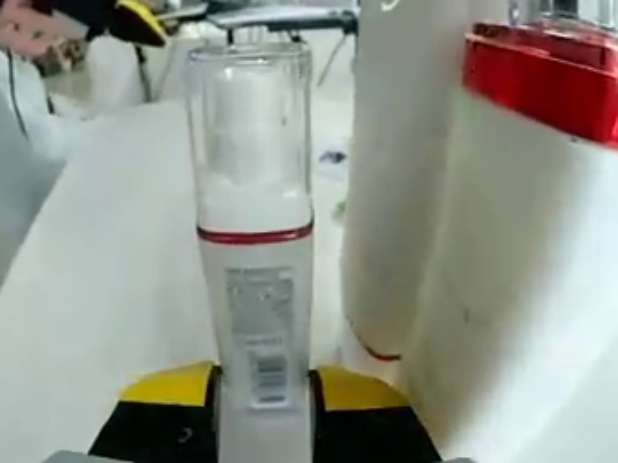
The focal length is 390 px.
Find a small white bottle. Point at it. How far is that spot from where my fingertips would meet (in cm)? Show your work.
Where the fingertips would meet: pixel (300, 345), depth ≈ 12.8 cm
Small white bottle: pixel (247, 90), depth ≈ 7.2 cm
Forward = object depth − fingertip depth = 7.2 − 12.8 = -5.6 cm
Right of the fingertips ≈ -1.5 cm
Down from the fingertips ≈ -7.4 cm
Distance = √(forward² + right² + down²) = √((-5.6)² + (-1.5)² + (-7.4)²) = 9.4 cm
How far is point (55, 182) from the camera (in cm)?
34.0
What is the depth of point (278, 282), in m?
0.087
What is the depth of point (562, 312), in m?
0.043
